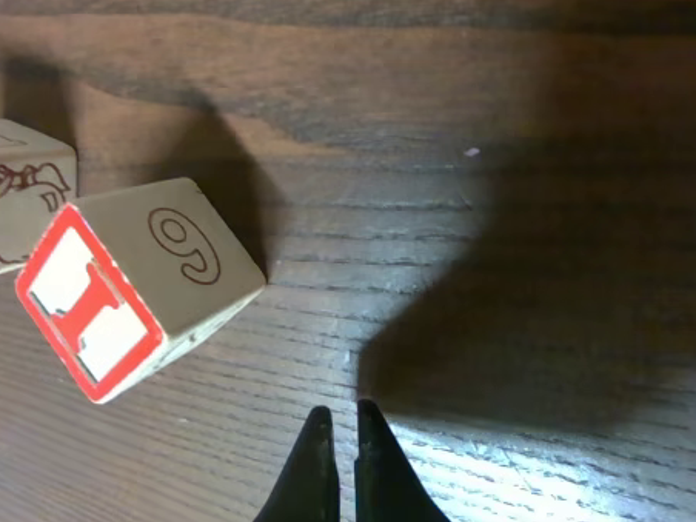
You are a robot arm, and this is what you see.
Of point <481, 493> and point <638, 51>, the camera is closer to point <638, 51>.
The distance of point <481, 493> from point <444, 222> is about fifty-four millimetres.
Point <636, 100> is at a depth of seventy-one millimetres.
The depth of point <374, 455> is seventy-two millimetres.
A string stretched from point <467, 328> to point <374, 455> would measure thirty millimetres.
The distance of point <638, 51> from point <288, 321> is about seventy-six millimetres.
